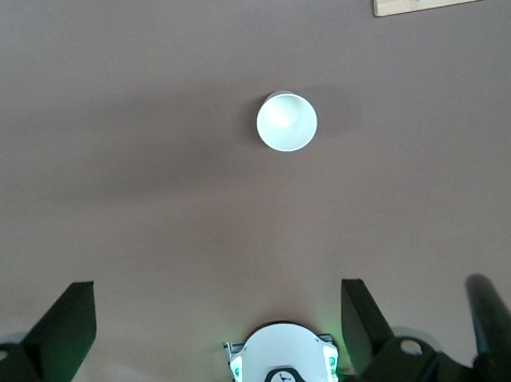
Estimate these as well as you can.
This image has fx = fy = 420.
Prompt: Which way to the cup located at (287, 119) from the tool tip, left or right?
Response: right

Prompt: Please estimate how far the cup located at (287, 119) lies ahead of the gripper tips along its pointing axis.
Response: 40.2cm

